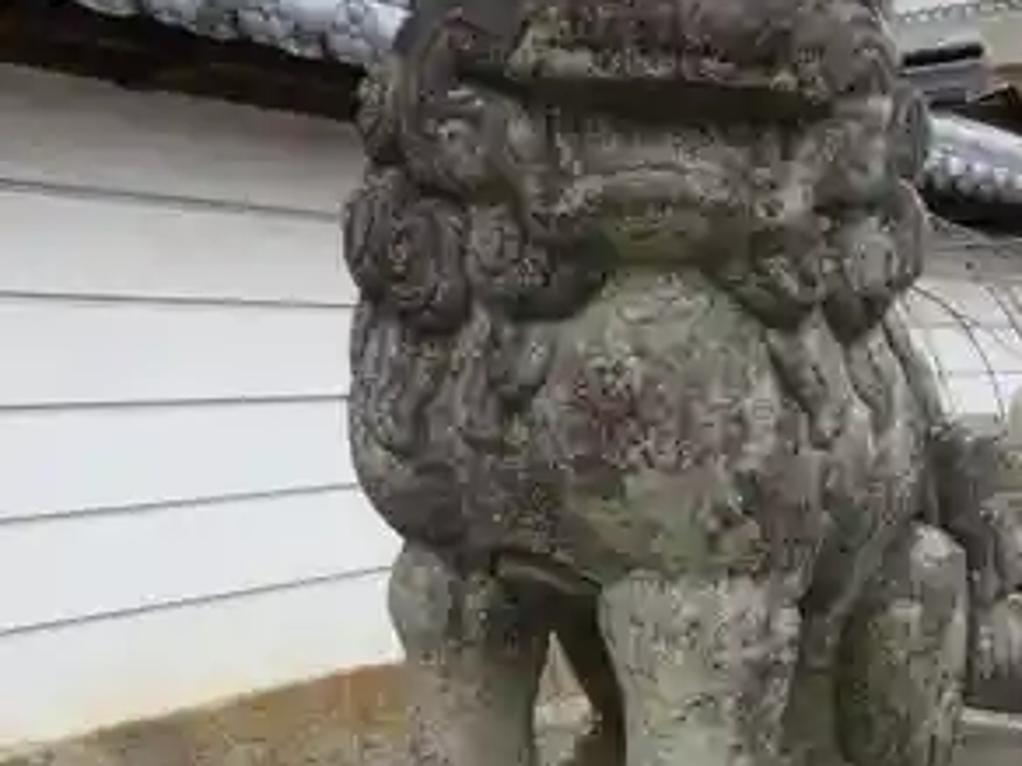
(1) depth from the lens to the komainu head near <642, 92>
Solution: Its depth is about 141 cm.
